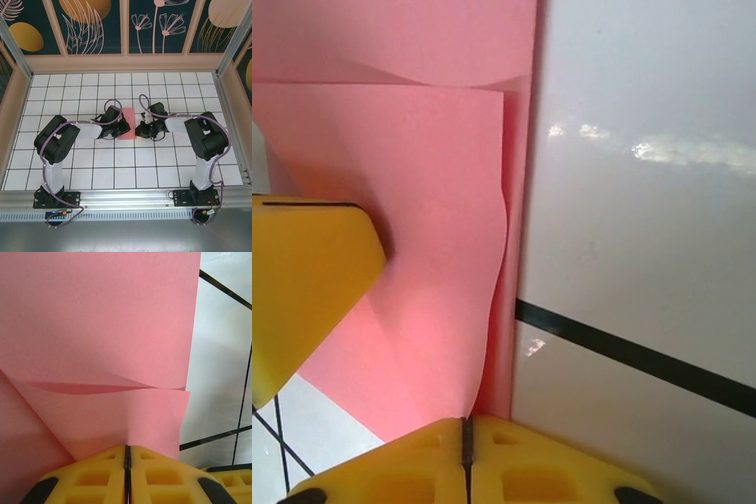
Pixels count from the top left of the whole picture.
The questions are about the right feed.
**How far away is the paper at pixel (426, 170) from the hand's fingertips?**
about 0.056 meters

